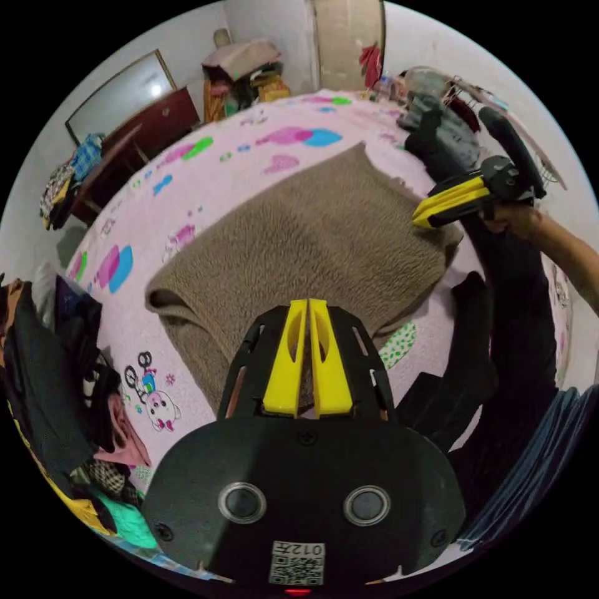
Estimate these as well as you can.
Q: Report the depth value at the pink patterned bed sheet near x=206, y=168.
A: That's 13.9 in.
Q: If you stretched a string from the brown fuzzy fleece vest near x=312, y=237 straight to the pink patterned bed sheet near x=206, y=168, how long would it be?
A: The distance is about 16.1 in.
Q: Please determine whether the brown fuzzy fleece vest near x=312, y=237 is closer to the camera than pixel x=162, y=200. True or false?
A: True
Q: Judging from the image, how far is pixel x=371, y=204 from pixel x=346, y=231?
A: 3.1 in or so.
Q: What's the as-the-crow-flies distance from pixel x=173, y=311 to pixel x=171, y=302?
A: 0.6 in or so.
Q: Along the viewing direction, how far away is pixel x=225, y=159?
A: It's roughly 14.0 in from the lens.
